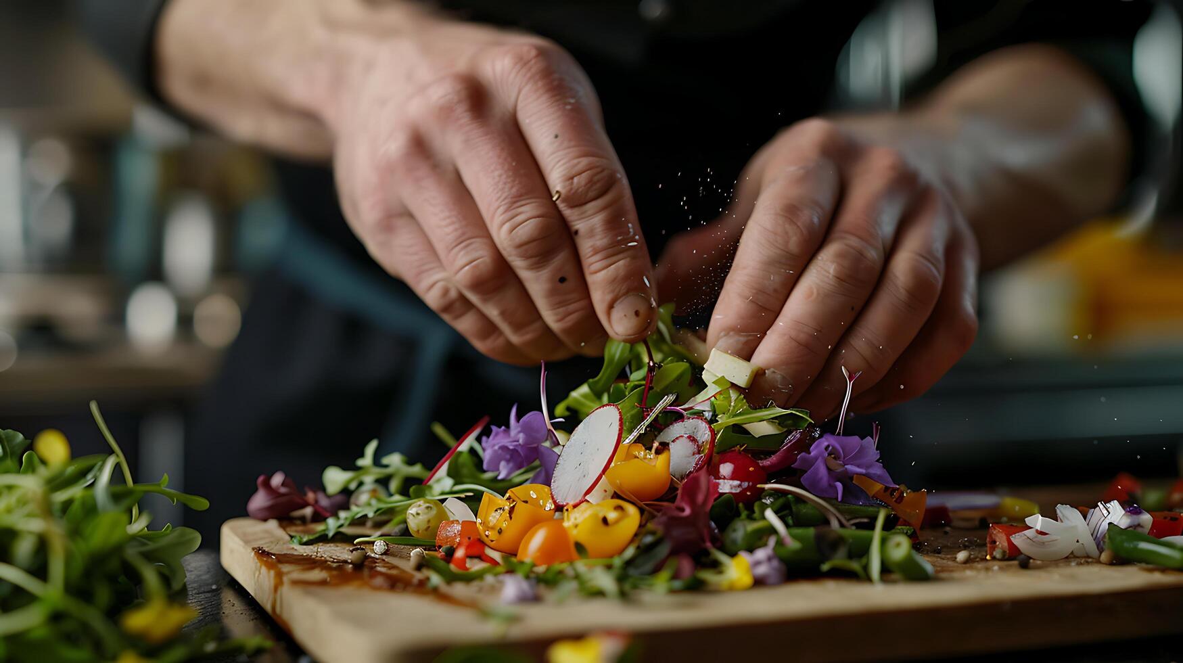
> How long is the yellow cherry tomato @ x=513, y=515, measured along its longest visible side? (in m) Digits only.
0.029
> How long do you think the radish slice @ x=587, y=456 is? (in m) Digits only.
0.041
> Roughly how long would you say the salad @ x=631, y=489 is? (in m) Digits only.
0.242
